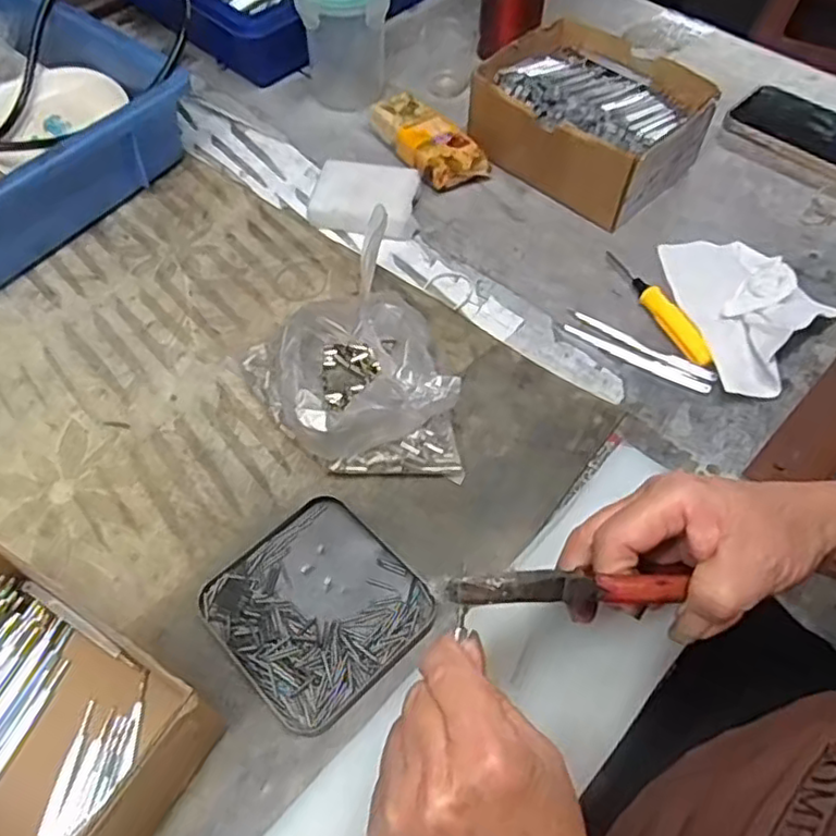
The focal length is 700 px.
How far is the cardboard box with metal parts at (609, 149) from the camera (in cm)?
57.5
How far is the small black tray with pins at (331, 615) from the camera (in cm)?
38.5
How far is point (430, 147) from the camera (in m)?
0.580
